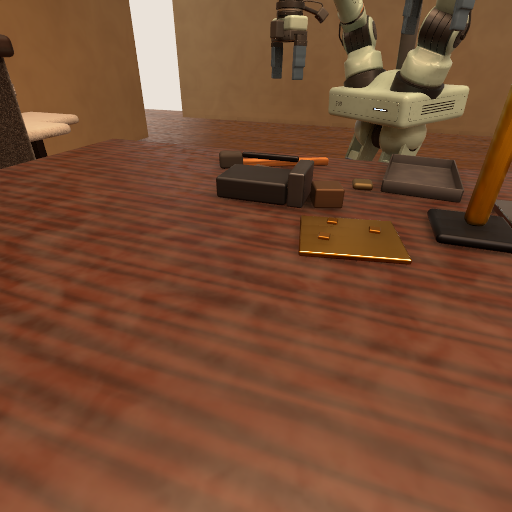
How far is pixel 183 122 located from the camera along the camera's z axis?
619.4 cm

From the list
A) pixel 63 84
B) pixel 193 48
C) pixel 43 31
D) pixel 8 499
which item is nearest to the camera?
pixel 8 499

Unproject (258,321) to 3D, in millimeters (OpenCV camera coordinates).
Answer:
(2, 63, 315)

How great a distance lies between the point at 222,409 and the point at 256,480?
0.171 ft

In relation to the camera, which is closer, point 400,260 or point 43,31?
point 400,260

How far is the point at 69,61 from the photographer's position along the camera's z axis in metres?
3.458

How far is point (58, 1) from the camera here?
3234 millimetres

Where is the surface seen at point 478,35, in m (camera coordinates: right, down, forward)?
(3.264, -3.235, 4.824)

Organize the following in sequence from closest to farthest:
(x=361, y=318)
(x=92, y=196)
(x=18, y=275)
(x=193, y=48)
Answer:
(x=361, y=318) < (x=18, y=275) < (x=92, y=196) < (x=193, y=48)

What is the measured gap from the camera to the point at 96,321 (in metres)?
0.312

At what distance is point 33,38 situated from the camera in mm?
3062

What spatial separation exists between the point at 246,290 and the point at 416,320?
0.173 metres

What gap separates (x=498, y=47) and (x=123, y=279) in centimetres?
655.7

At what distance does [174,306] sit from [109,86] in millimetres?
4604

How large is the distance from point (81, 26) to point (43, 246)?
424.8 centimetres

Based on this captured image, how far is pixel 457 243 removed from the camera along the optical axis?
0.448 meters

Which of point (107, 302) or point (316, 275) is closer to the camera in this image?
point (107, 302)

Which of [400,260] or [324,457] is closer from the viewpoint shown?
[324,457]

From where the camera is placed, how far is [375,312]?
329 mm

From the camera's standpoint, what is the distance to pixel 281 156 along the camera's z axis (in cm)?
65.7

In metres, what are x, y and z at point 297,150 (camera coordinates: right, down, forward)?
(0.542, -1.377, 4.293)

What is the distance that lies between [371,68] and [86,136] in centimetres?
363.8

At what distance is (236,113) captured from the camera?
21.118 feet
